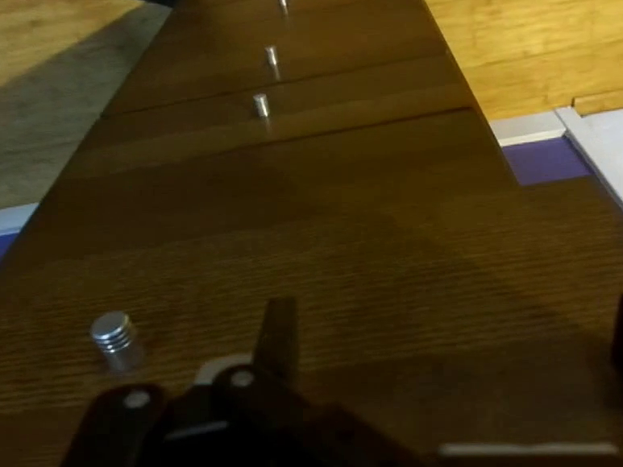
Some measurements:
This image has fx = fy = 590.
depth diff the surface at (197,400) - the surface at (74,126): -122.7 centimetres.
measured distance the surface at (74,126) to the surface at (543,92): 101.1 centimetres.
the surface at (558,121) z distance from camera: 119.8 centimetres.
